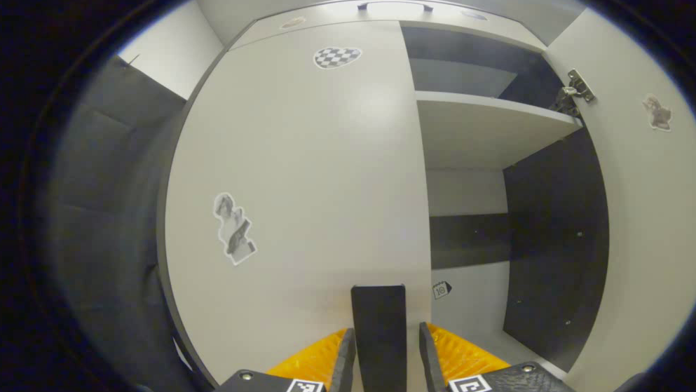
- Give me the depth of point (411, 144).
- 15.8 cm
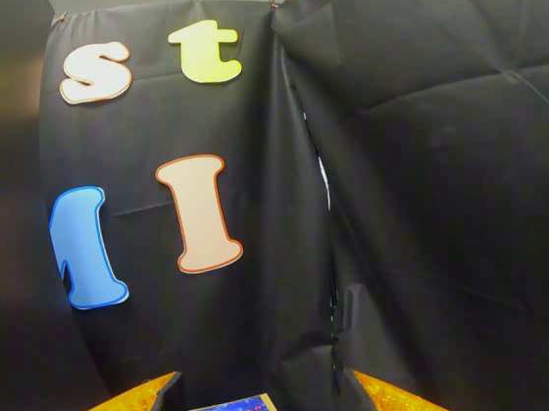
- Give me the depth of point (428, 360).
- 50.2 cm
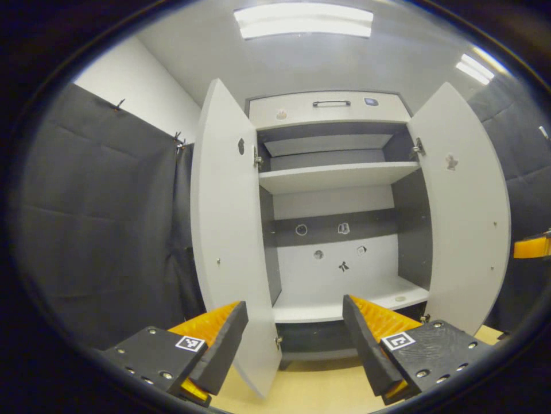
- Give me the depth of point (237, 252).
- 33.1 cm
